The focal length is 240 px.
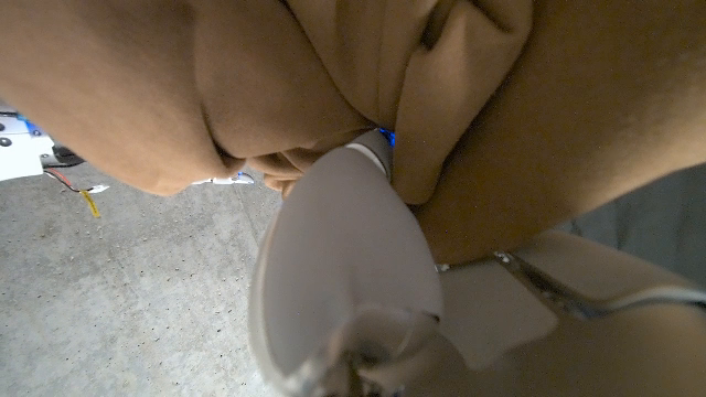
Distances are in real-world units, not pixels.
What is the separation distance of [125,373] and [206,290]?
235 millimetres

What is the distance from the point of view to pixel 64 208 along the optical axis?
0.565m

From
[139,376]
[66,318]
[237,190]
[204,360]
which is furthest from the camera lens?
[237,190]

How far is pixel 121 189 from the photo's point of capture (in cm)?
64.3

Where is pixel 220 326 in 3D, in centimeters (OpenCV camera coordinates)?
(-42.4, 33.8, 77.2)

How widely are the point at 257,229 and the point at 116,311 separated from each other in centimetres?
41.5

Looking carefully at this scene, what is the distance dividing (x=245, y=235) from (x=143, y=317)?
13.15 inches

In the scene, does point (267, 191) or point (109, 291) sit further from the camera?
point (267, 191)

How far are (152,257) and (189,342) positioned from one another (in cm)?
24.7

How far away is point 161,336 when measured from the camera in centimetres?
66.0

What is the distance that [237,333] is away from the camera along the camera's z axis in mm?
810

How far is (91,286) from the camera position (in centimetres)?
57.6

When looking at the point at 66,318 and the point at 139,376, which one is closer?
the point at 66,318

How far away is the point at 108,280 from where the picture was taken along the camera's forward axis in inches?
23.59

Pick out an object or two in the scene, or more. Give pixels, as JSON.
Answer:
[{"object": "jacket", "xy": [330, 66]}]

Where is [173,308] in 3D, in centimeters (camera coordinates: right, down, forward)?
(-51.0, 25.4, 69.0)

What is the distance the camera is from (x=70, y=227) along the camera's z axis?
56.6 cm

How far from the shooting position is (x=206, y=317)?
74.9cm
